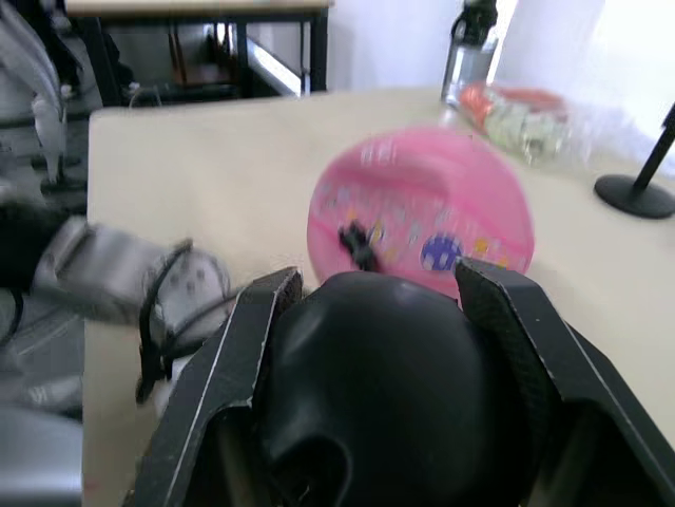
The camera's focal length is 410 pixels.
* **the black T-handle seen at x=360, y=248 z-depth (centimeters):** 26.3
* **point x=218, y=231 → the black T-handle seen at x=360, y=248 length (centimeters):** 25.5
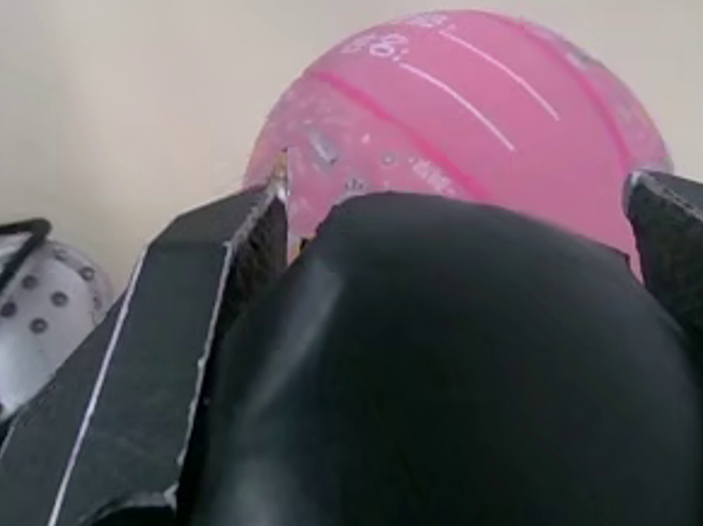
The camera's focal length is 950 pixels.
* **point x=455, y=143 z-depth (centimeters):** 30.7
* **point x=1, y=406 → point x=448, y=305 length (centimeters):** 29.8
